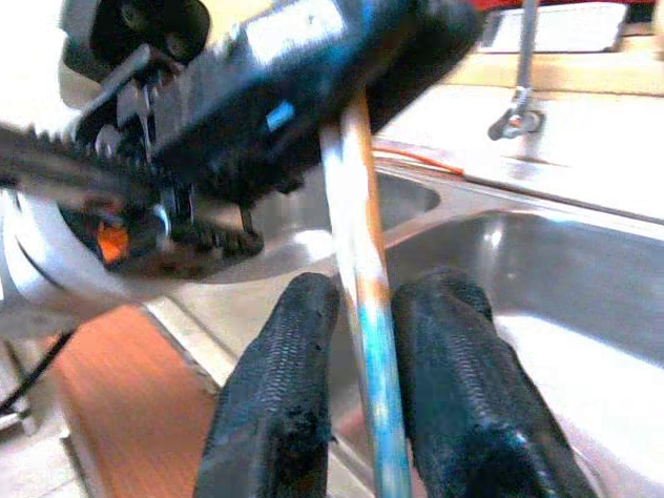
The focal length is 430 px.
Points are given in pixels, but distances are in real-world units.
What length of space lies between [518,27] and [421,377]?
0.620 metres

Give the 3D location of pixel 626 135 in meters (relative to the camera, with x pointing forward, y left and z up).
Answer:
(0.464, -0.324, 0.126)

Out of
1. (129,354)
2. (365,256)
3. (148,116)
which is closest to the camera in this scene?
(365,256)

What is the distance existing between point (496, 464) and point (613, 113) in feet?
1.764

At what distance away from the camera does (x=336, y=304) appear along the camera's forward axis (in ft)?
0.298

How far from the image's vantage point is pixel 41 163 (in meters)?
0.085

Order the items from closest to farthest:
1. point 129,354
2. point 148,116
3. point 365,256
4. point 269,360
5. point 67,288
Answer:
point 269,360 → point 365,256 → point 148,116 → point 67,288 → point 129,354

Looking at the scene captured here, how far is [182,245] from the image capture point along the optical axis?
0.362 ft

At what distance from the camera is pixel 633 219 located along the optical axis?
446 millimetres

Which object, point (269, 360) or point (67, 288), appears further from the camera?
point (67, 288)

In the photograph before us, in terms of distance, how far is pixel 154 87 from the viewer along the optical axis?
0.115 meters

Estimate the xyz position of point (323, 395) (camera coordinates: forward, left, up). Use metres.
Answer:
(0.063, 0.001, -0.022)

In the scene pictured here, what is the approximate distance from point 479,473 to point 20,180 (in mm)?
98

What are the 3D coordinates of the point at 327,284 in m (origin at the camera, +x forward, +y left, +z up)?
(0.092, 0.001, -0.008)

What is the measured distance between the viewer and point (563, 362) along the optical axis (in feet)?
1.502

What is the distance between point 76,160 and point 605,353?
512mm

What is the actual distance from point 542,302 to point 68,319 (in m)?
0.468

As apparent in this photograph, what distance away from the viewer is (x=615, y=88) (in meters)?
0.468

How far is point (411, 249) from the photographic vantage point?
445 mm

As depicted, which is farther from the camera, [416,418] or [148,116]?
[148,116]

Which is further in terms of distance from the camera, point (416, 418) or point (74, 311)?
point (74, 311)

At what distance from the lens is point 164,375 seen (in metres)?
0.268

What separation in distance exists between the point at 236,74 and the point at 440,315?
0.061m
